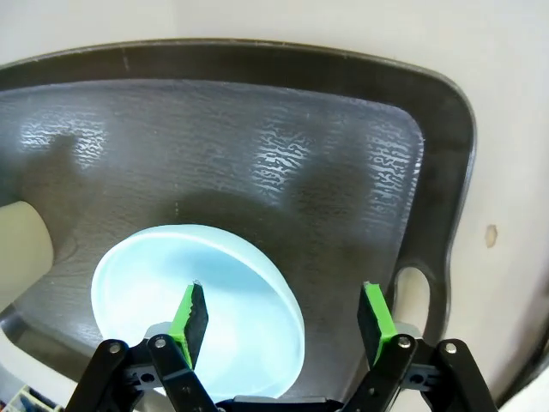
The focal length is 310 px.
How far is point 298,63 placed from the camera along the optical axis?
13.3 centimetres

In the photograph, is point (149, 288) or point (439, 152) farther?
point (149, 288)

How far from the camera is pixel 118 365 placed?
8.5 centimetres

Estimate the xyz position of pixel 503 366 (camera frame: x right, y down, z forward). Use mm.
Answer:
(193, 132, 193)

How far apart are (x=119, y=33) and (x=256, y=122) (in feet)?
0.357

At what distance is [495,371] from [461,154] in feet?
0.658

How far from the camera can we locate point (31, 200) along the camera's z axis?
199 millimetres

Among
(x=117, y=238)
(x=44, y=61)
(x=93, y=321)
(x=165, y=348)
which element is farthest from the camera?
(x=93, y=321)

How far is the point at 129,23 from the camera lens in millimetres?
152

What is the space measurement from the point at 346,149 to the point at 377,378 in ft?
0.373

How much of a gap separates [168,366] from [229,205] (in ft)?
0.344

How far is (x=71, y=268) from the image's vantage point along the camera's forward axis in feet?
0.697

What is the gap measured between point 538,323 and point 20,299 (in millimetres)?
497

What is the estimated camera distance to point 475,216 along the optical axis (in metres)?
0.161

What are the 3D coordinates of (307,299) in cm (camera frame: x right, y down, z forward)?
(1.8, 5.5, 18.9)

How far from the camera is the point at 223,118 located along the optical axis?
0.533ft

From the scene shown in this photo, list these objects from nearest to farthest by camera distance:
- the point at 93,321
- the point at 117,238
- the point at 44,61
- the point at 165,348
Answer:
the point at 165,348 < the point at 44,61 < the point at 117,238 < the point at 93,321

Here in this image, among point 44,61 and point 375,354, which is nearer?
point 375,354

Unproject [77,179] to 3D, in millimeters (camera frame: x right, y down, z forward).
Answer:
(-141, -23, 186)

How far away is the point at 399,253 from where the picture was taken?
0.563 feet

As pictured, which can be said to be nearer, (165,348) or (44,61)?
(165,348)

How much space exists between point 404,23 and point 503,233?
0.138 m

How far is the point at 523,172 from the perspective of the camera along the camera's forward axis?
0.486 ft
